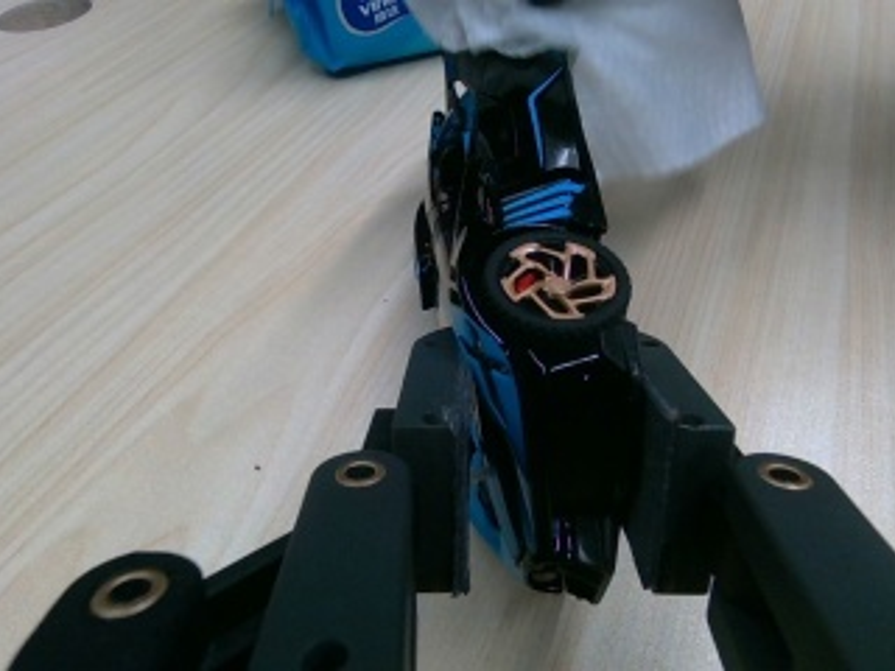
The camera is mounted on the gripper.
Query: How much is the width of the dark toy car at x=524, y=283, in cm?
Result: 2.3 cm
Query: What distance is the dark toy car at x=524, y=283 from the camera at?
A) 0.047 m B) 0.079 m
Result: B
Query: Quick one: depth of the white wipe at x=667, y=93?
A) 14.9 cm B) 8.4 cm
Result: A
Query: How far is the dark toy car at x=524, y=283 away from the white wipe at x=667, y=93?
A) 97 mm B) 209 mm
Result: A
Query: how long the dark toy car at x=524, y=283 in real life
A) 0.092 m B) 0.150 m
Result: A
